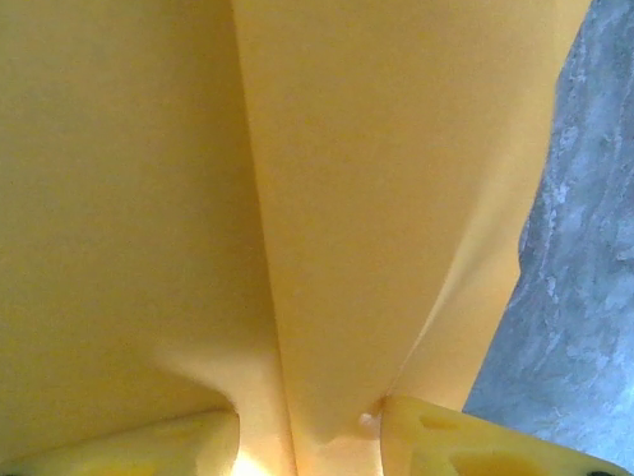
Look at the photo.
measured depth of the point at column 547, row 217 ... 0.122 meters
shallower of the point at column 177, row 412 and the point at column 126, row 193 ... The point at column 126, row 193
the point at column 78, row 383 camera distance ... 0.064 meters
